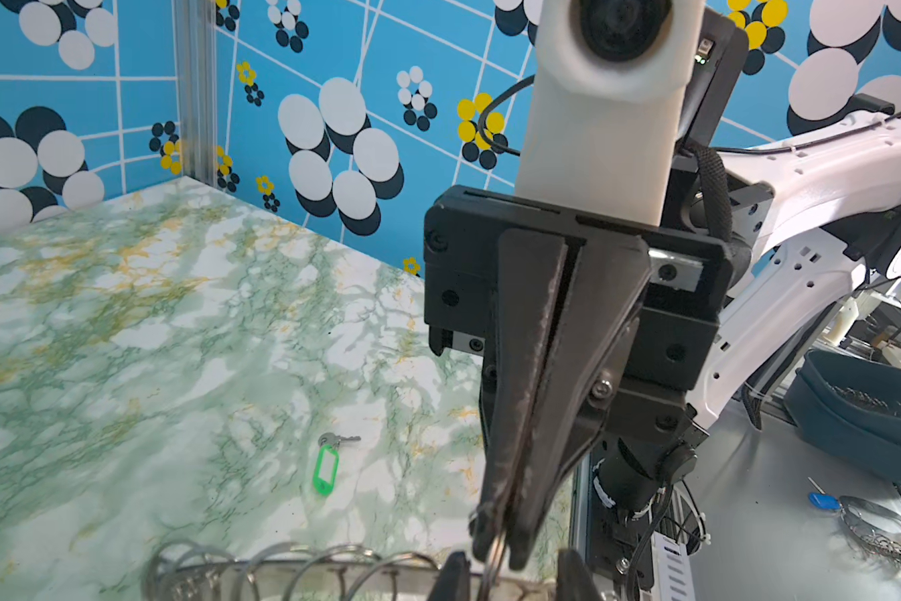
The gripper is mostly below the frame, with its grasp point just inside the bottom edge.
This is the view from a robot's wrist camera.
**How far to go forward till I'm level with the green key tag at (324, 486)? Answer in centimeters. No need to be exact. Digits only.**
24

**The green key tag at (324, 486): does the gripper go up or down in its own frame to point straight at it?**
down

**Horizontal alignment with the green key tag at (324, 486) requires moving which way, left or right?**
left

